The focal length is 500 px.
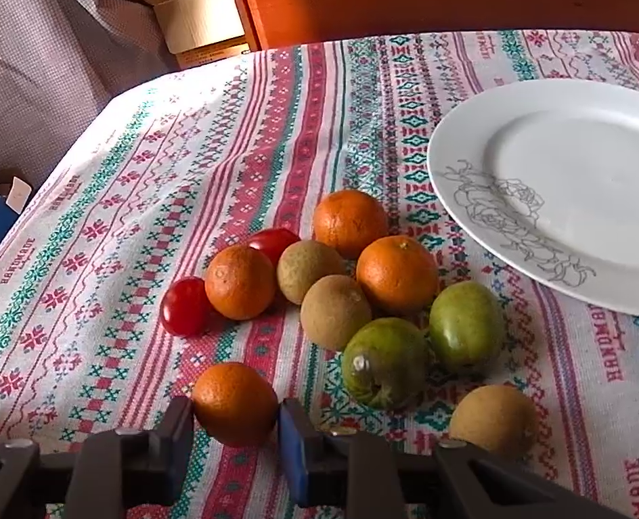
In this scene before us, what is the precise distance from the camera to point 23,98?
0.51 m

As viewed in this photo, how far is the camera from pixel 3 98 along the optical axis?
49.9 centimetres

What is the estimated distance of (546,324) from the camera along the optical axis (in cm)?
17.8

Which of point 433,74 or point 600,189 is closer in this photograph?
point 600,189

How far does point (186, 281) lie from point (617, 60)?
1.219 feet

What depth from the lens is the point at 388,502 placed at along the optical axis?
0.07 meters

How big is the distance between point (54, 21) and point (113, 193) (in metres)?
0.31

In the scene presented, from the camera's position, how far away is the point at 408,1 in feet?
1.24

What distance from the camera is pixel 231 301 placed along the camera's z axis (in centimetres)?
20.0

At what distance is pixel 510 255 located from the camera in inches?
7.54

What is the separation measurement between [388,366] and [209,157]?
0.21 metres

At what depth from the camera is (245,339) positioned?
20.1 cm

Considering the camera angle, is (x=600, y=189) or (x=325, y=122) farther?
(x=325, y=122)

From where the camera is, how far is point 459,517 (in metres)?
0.07

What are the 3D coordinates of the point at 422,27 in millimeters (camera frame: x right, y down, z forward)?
(93, -195, 390)

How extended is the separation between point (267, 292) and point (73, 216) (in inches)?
6.58

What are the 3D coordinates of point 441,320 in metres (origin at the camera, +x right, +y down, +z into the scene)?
(0.042, 0.020, 0.169)

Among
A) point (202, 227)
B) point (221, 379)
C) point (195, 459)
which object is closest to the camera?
point (221, 379)

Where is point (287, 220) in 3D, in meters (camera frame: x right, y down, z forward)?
(-0.016, -0.020, 0.252)

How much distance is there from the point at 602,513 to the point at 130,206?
0.29m

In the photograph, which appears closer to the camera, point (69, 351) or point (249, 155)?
point (69, 351)

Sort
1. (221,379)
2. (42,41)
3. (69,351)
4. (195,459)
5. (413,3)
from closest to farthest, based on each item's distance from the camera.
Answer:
1. (221,379)
2. (195,459)
3. (69,351)
4. (413,3)
5. (42,41)

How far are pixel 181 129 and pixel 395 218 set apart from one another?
0.659ft
